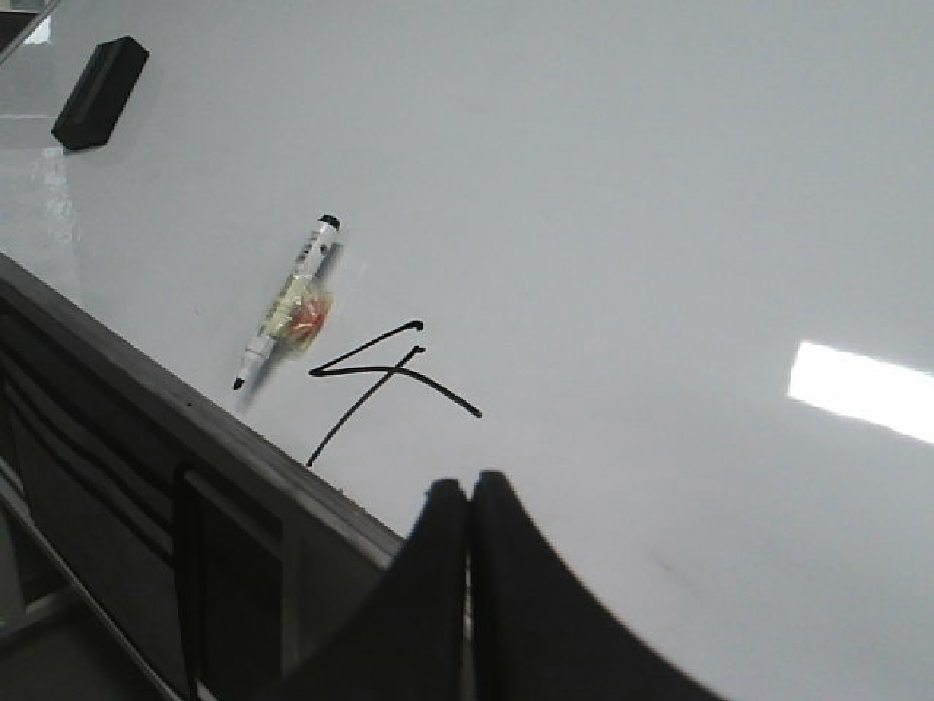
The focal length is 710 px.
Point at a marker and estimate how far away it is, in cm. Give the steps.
Pixel: (278, 320)
Edges: (237, 389), (334, 217)
Span in pixels = sqrt((334 - 237)^2 + (389 - 217)^2) = 197 px
True span ≈ 12.9 cm
Depth = focal length * true span / span in pixels = 710 * 12.9 / 197 = 46.5 cm
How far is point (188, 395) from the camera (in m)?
0.482
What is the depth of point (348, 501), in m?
0.395
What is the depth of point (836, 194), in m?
0.372
